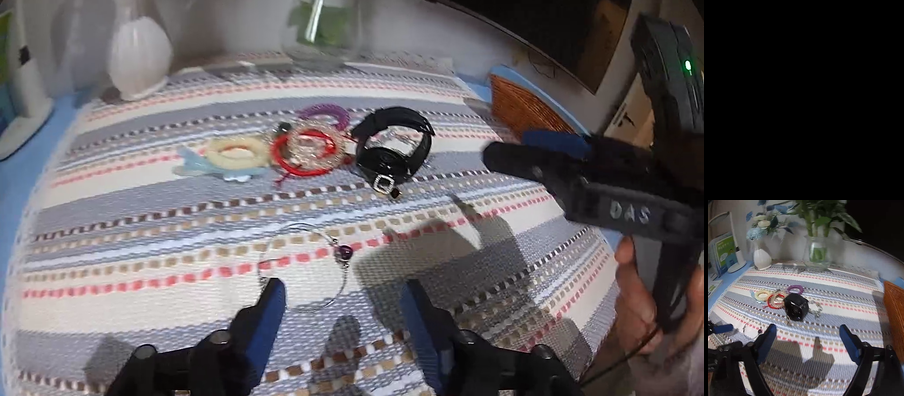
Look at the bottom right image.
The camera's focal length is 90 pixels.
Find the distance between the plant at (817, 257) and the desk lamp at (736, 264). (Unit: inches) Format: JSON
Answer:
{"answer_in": 23.1}
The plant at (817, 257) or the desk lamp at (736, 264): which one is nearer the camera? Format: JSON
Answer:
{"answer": "plant"}
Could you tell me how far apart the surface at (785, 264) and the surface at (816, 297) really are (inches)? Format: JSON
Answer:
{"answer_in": 10.9}
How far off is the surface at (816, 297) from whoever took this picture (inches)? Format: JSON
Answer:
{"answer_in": 11.0}
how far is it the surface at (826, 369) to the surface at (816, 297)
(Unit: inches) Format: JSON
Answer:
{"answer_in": 7.9}
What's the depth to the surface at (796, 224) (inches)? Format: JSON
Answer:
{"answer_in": 12.3}
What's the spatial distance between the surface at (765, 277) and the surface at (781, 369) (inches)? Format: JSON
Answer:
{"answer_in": 13.9}
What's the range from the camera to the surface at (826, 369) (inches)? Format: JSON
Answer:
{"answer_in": 5.5}
